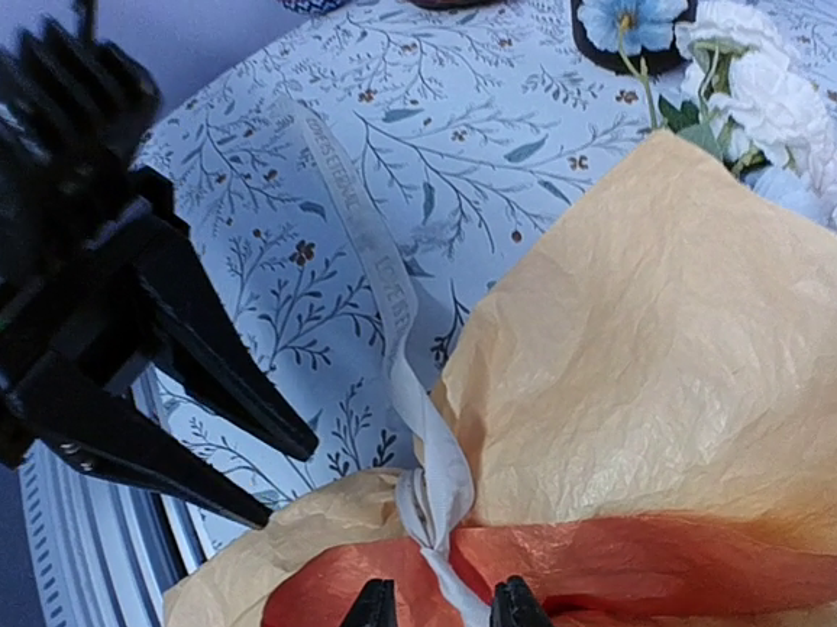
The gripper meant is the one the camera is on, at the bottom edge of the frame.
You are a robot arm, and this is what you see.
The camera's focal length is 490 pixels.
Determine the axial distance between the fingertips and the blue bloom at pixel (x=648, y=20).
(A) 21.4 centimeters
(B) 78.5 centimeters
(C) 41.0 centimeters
(A) 21.4 centimeters
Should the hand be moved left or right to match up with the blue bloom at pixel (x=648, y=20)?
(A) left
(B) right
(B) right
